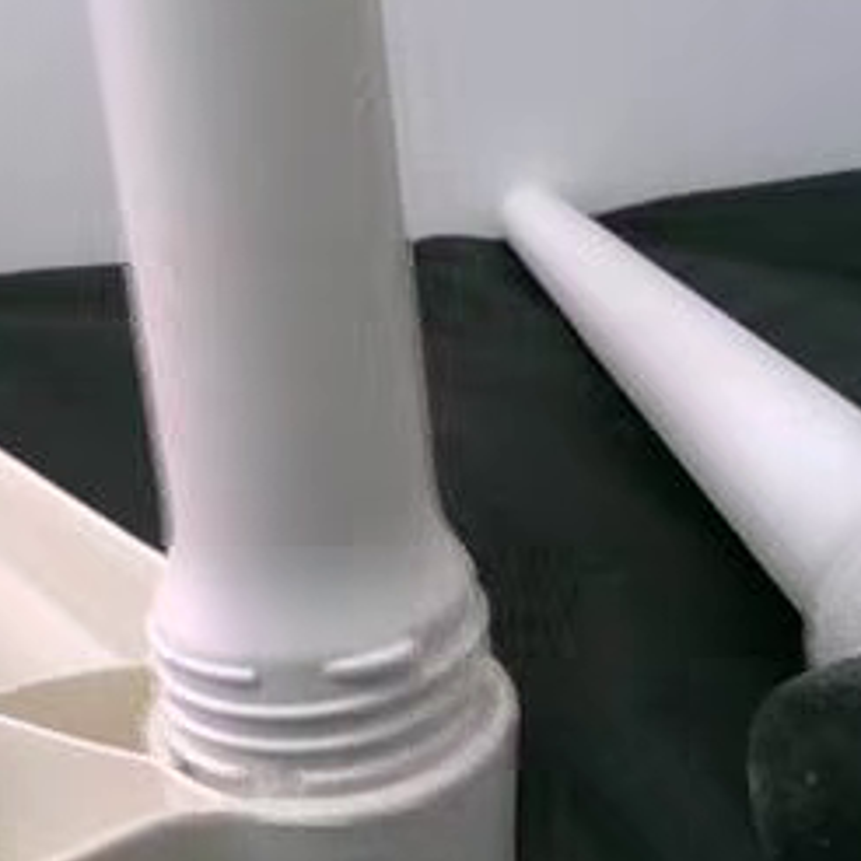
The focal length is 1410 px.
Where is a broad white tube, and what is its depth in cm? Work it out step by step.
Pixel: (323, 663)
Opposite edges: (135, 284), (407, 256)
Size in the image = sqrt((407 - 135)^2 + (284 - 256)^2) = 273 px
Actual size ≈ 3.7 cm
Distance from the camera = focal length * actual size / size in the image = 1410 * 3.7 / 273 = 19.1 cm
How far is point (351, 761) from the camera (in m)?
0.198
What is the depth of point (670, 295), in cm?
37.2
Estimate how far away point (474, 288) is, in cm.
48.3
